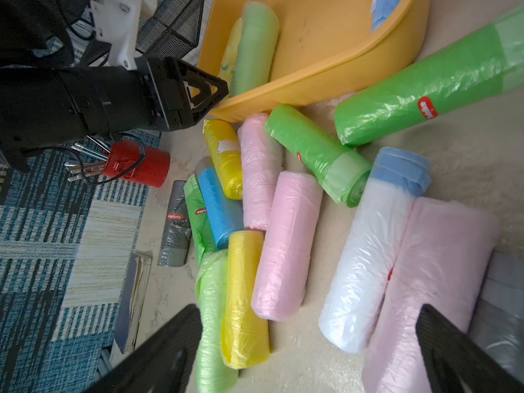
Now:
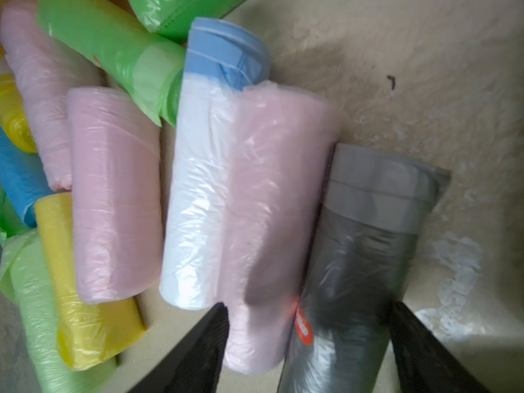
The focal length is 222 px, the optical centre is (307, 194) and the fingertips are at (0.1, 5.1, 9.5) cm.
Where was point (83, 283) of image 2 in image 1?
[260, 300]
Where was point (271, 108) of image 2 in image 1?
[454, 218]
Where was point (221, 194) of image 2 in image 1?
[387, 265]
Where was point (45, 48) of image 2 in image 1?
[264, 142]
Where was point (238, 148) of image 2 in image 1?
[412, 237]
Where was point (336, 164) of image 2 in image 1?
[502, 268]
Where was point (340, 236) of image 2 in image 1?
[500, 325]
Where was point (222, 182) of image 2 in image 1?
[389, 256]
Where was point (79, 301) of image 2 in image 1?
[243, 312]
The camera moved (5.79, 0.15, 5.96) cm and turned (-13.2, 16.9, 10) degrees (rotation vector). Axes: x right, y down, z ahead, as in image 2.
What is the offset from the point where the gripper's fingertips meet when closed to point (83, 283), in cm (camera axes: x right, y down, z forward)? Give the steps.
Same point in image 1: (260, 300)
Lens distortion: small
With the camera's turn undone = (260, 300) rotated by (13.2, -16.9, -10) degrees = (208, 262)
Disparity in x = 208 - 83 = 125 px
Pixels from centre = 208 - 307 = -99 px
Depth = (focal length · move right - pixels from centre · move ahead) / disparity = (222 · 5.79 - (-99) · 5.96) / 125 = (1285.38 - (-590.04)) / 125 = 1875.42 / 125 = 15.0 cm
Right of the camera ≈ -15.2 cm
Down from the camera ≈ 5.6 cm
From the fingertips = (right, down, depth) - fingertips = (-15.2, 5.6, 15.0) - (0.1, 5.1, 9.5) = (-15.3, 0.5, 5.5) cm
Would closing now pinch that exact spot? no
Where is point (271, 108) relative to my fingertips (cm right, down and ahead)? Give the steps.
Same point in image 1: (454, 218)
Lens distortion: small
With the camera's turn undone = (454, 218) rotated by (13.2, -16.9, -10) degrees = (372, 149)
Disparity in x = 372 - 271 = 101 px
Pixels from centre = 372 - 307 = 65 px
Depth = (focal length · move right - pixels from centre · move ahead) / disparity = (222 · 5.79 - 65 · 5.96) / 101 = (1285.38 - 387.4) / 101 = 897.98 / 101 = 8.9 cm
Right of the camera ≈ -1.5 cm
Down from the camera ≈ -3.2 cm
From the fingertips = (right, down, depth) - fingertips = (-1.5, -3.2, 8.9) - (0.1, 5.1, 9.5) = (-1.6, -8.3, -0.6) cm
Would closing now pinch that exact spot? no
